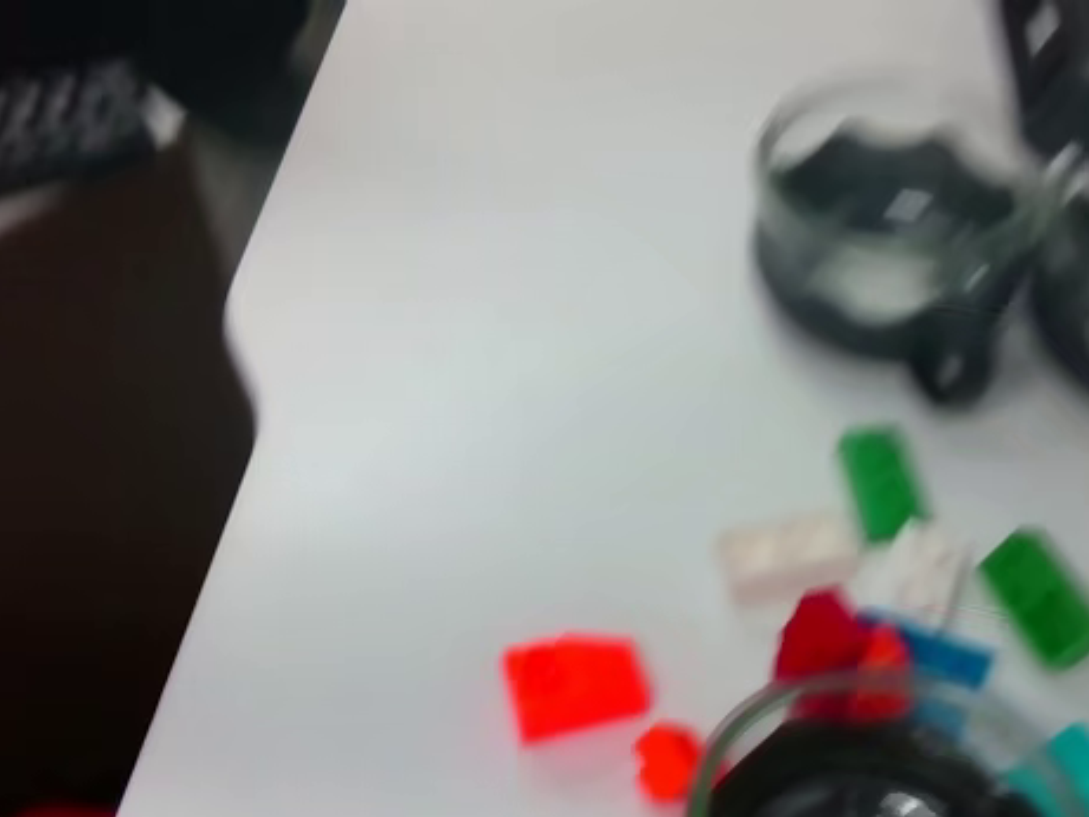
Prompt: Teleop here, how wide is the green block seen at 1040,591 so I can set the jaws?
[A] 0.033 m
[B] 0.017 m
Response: [B]

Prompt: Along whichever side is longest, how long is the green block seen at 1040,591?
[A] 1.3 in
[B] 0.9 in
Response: [A]

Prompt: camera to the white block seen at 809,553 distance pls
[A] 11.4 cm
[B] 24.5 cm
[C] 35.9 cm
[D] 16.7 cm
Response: [C]

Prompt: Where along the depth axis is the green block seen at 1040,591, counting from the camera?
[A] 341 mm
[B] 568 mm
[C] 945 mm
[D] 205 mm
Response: [A]

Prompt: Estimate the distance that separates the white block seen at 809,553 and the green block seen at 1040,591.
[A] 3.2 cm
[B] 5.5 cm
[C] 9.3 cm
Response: [B]

